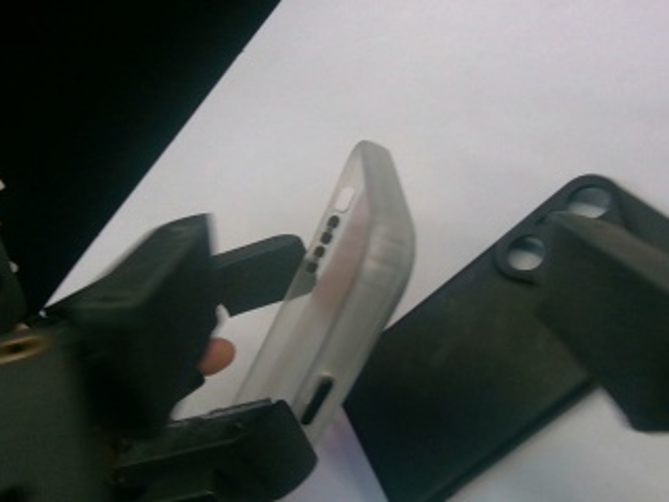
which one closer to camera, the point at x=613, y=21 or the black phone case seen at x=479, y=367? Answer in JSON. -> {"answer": "black phone case seen at x=479, y=367"}
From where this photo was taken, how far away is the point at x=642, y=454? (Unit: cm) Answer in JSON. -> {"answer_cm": 15.7}
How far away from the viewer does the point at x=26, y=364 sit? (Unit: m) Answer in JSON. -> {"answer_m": 0.066}
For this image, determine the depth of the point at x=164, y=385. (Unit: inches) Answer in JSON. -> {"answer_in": 3.2}
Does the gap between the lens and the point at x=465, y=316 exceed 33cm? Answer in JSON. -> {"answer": false}
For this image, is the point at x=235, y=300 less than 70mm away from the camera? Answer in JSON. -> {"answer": false}
